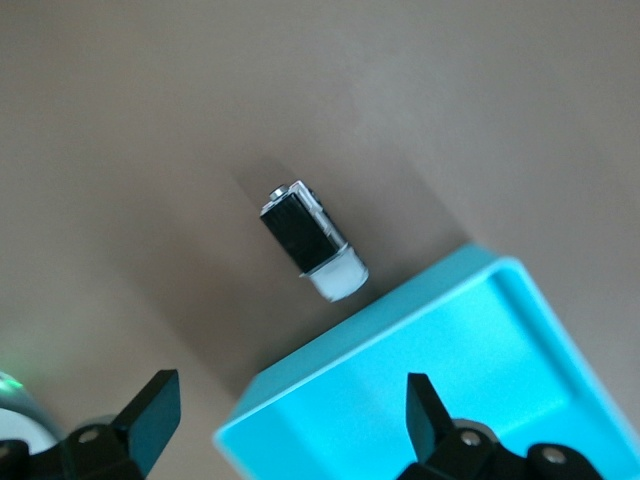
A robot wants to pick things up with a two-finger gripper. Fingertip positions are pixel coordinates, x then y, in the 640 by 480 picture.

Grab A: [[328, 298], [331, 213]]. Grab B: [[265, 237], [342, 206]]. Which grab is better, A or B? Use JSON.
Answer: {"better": "B", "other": "slips"}

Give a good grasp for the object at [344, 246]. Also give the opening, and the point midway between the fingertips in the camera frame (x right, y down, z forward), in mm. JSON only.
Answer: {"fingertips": [[282, 260], [351, 214]], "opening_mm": 86, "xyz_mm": [-6, -3, 390]}

